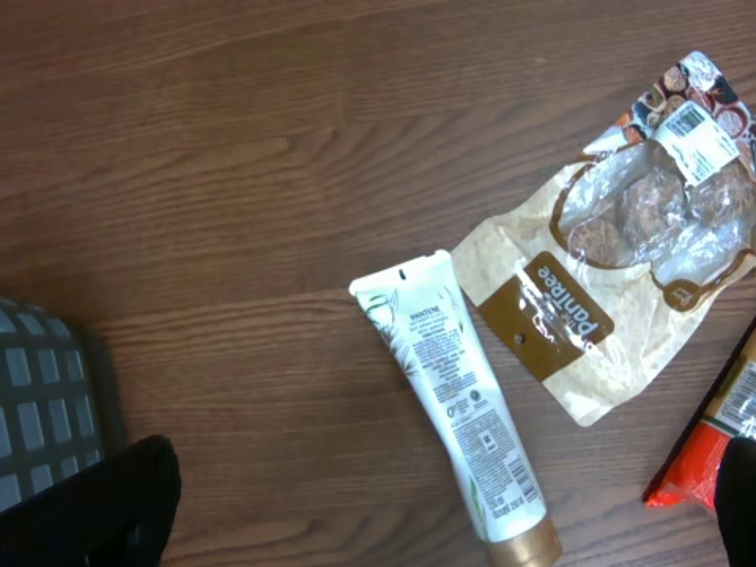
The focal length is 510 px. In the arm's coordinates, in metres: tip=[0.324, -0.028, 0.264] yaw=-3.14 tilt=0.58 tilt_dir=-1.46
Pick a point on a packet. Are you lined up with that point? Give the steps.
Packet: pixel (592, 270)
Going straight down, the gripper lands at: (465, 382)
Gap right in the picture ~ 0.084 m
Gap up in the picture ~ 0.073 m
Picture right, in the arm's axes = (cos(yaw), sin(yaw)) = (cos(-3.14), sin(-3.14)) = (-1.000, -0.002)
Picture up, in the arm's axes = (-sin(yaw), cos(yaw)) = (0.002, -1.000)
Move = gap right * picture right + gap up * picture up = 0.084 * (-1.000, -0.002) + 0.073 * (0.002, -1.000) = (-0.084, -0.073) m
New position = tip + move = (0.324, -0.028) + (-0.084, -0.073) = (0.240, -0.101) m
Length of the move = sqrt((-0.084)**2 + (-0.073)**2) = 0.111 m
Lined up (within 0.02 m)? 0.111 >= 0.02, so no
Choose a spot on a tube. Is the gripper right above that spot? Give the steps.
Tube: pixel (408, 296)
Going straight down, the gripper lands at: (465, 382)
Gap right in the picture ~ -0.038 m
Gap up in the picture ~ 0.056 m
Picture right, in the arm's axes = (cos(yaw), sin(yaw)) = (cos(-3.14), sin(-3.14)) = (-1.000, -0.002)
Picture up, in the arm's axes = (-sin(yaw), cos(yaw)) = (0.002, -1.000)
Move = gap right * picture right + gap up * picture up = -0.038 * (-1.000, -0.002) + 0.056 * (0.002, -1.000) = (0.038, -0.056) m
New position = tip + move = (0.324, -0.028) + (0.038, -0.056) = (0.362, -0.084) m
Length of the move = sqrt(0.038**2 + (-0.056)**2) = 0.068 m
Lined up (within 0.02 m)? 0.068 >= 0.02, so no
